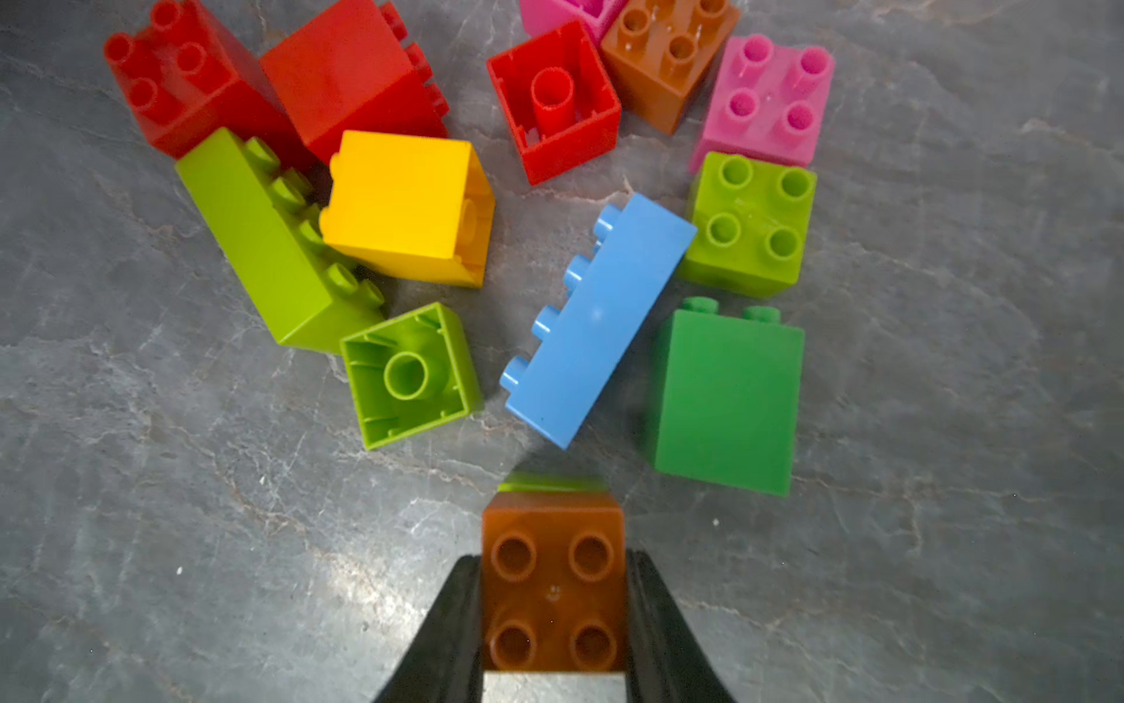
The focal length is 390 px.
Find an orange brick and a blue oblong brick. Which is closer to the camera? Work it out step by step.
Orange brick: at (552, 610), depth ≈ 8.0 cm
Blue oblong brick: at (599, 319), depth ≈ 10.2 cm
Depths: 8.0 < 10.2
Closer to the camera: orange brick
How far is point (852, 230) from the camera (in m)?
0.129
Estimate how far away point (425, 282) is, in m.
0.139
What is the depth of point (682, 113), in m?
0.133
